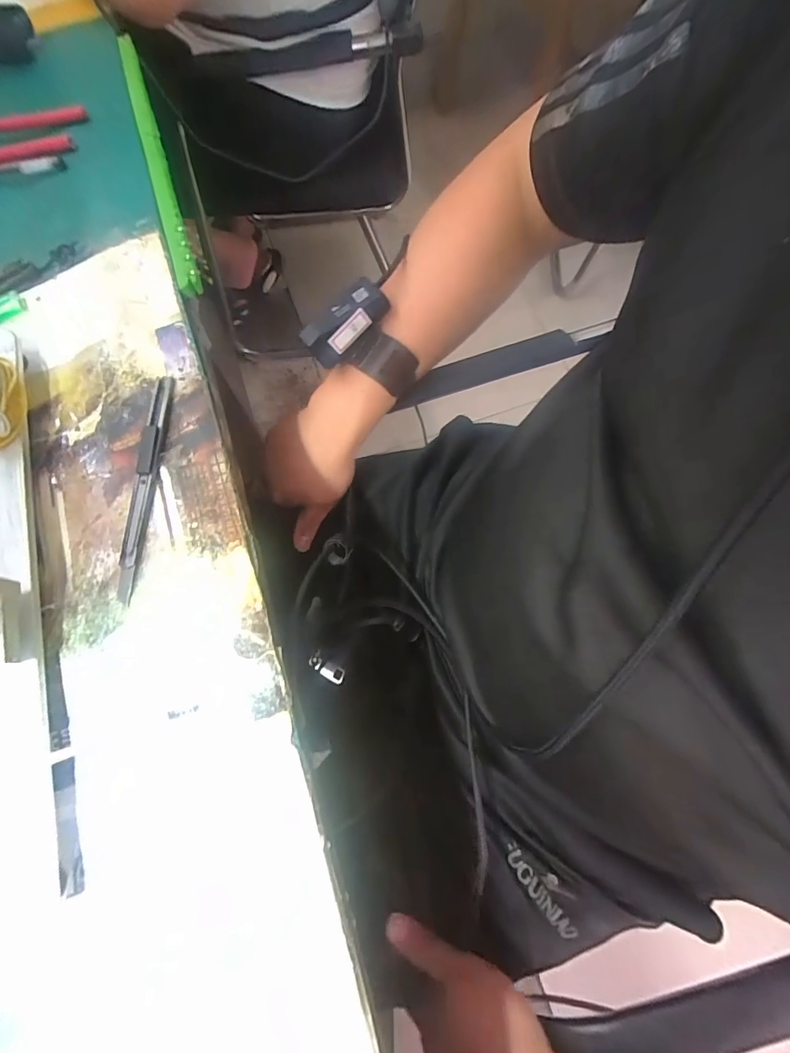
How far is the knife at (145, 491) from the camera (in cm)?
27.5
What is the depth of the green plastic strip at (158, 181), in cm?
37.8
